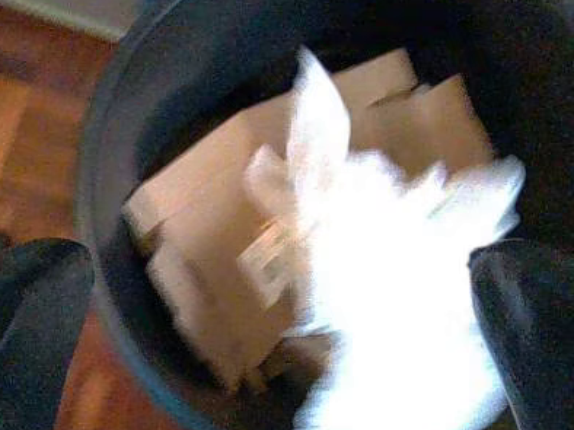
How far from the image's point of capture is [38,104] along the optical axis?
0.536 meters

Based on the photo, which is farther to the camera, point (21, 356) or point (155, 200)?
point (155, 200)

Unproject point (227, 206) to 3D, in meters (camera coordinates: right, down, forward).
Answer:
(-0.034, -0.005, 0.323)

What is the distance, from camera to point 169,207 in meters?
0.313

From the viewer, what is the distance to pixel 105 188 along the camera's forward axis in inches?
10.41

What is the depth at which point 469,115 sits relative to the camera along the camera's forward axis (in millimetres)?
351

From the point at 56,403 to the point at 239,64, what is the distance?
283mm

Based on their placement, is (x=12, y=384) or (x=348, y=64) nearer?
(x=12, y=384)

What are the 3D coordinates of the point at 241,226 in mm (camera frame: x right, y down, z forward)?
(-27, 7, 325)

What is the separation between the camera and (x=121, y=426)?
511 mm

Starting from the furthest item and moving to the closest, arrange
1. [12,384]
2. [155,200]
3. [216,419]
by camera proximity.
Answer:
[155,200], [216,419], [12,384]

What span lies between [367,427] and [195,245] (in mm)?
136

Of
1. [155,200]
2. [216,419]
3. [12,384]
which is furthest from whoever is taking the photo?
[155,200]

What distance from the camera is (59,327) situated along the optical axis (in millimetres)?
85

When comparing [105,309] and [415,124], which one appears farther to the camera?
[415,124]

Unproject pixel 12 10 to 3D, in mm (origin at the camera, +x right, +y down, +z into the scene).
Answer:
(-261, -193, 537)

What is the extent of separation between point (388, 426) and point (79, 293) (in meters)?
0.176

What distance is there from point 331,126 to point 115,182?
116mm

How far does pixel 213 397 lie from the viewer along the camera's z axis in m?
0.261

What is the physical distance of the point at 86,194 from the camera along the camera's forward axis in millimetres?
242

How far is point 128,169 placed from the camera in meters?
0.298

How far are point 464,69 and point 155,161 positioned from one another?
0.622 ft

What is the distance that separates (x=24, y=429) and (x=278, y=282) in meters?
0.255
